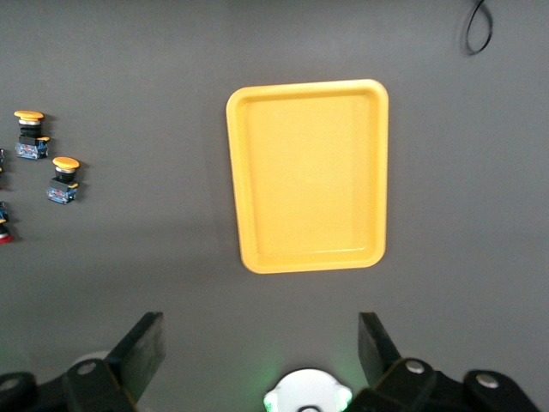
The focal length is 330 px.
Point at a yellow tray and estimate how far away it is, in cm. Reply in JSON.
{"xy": [308, 177], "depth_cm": 60.3}
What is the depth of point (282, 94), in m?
0.546
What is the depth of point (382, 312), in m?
0.688
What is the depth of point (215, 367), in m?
0.728
